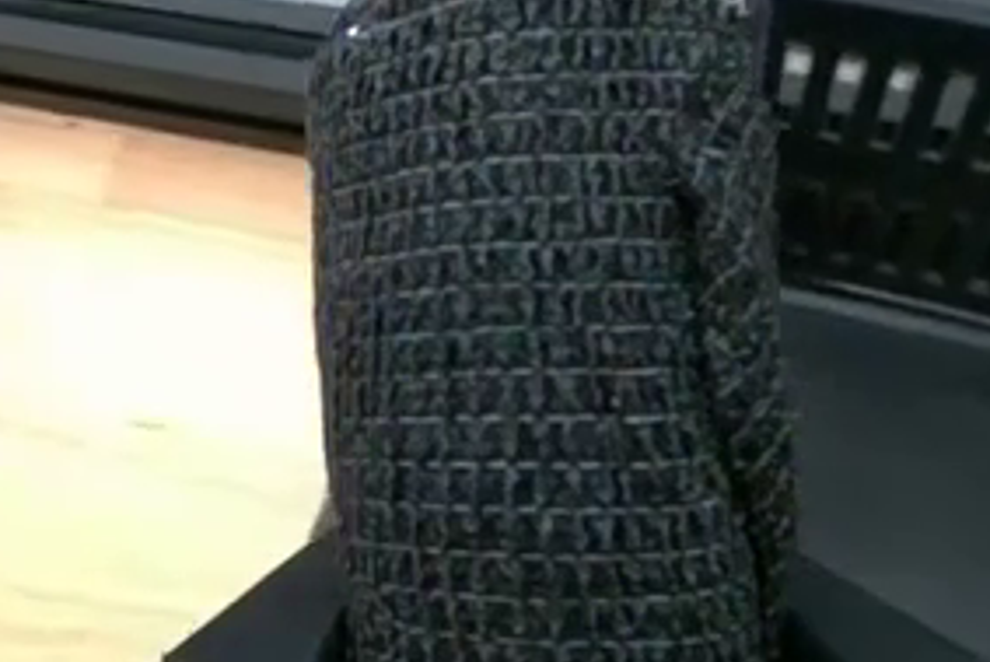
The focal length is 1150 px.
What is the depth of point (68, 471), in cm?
19.1
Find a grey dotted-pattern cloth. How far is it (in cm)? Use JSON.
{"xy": [536, 103], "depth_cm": 7.7}
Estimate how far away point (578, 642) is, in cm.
7.3
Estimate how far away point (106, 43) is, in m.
0.206
